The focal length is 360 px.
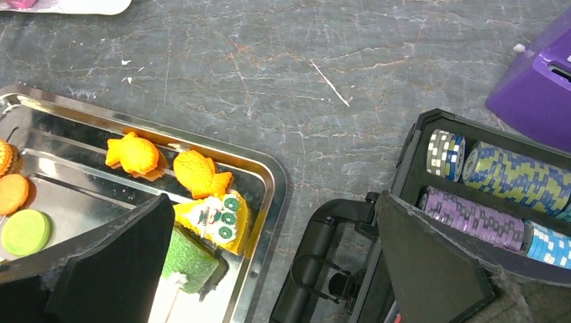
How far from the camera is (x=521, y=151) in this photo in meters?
0.288

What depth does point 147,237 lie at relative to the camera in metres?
0.118

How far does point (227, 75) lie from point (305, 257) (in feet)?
0.697

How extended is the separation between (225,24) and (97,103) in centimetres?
16.7

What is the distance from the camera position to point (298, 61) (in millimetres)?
393

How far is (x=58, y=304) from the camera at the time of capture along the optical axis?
69 mm

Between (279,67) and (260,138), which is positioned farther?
(279,67)

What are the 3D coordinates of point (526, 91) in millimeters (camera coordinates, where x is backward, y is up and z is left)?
(-321, 61, -212)

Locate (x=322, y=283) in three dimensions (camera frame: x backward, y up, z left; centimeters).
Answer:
(-30.3, -10.1, -3.1)

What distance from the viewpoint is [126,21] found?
0.427 meters

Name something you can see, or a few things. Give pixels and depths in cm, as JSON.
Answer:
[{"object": "yellow cake", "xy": [213, 215], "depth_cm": 29.8}, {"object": "purple metronome", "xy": [570, 85], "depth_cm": 29.7}, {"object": "black case", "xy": [326, 252], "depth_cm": 30.5}, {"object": "green biscuit", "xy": [26, 231], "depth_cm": 33.4}]

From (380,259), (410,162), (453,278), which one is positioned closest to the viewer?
(453,278)

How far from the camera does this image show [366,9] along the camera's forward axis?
1.354ft

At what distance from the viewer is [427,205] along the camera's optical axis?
26.6 cm

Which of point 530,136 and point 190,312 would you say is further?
point 530,136

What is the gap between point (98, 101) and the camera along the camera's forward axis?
391 mm

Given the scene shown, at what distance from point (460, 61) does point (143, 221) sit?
0.374 metres

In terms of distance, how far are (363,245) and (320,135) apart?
0.113 m
